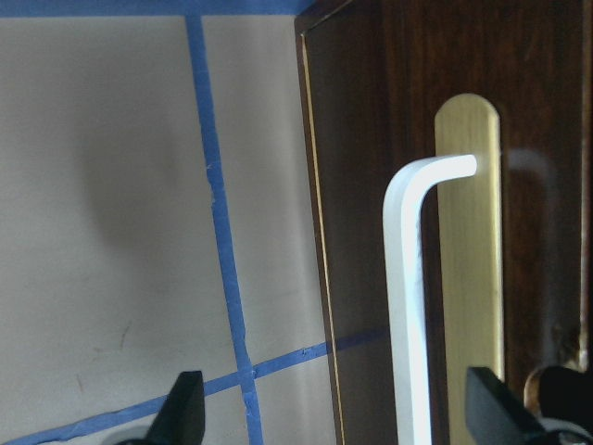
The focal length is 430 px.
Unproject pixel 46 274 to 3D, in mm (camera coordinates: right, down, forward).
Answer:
(-144, 29, 245)

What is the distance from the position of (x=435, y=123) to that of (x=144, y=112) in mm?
171

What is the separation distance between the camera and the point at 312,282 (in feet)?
1.020

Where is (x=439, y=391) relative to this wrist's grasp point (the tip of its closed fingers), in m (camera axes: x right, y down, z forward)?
(0.049, 0.015, 0.026)

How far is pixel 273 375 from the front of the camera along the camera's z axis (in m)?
0.309

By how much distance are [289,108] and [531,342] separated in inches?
8.02

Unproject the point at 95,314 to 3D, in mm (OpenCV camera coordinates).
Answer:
(-122, 54, 258)

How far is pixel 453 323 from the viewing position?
0.171 m

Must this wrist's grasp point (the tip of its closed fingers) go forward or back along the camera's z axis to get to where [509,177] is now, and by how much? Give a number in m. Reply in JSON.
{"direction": "back", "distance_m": 0.020}

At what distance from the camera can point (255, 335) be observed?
0.981 feet

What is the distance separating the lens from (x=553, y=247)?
130 millimetres

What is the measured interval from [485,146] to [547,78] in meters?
0.027

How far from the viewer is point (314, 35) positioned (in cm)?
25.9

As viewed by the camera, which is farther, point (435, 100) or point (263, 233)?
point (263, 233)

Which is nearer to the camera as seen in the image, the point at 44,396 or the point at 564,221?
the point at 564,221

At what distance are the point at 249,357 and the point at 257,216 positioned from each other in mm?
99

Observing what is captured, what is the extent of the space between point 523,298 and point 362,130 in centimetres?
11.8

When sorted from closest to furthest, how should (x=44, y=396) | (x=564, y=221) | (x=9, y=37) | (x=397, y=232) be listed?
1. (x=564, y=221)
2. (x=397, y=232)
3. (x=9, y=37)
4. (x=44, y=396)

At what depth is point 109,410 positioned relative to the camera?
26.8cm

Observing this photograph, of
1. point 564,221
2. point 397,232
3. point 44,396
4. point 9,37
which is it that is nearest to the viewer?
point 564,221

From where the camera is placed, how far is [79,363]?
0.846 feet

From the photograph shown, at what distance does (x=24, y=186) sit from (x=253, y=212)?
0.131 m

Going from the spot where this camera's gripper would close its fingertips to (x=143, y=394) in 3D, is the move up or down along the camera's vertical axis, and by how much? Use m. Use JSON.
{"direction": "down", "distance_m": 0.052}

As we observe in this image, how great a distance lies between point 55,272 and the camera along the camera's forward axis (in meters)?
0.247

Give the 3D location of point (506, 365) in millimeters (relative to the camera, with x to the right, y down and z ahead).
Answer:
(75, 51, 154)

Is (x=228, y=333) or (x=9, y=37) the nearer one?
(x=9, y=37)

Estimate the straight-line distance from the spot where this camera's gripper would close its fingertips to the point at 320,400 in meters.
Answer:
0.183
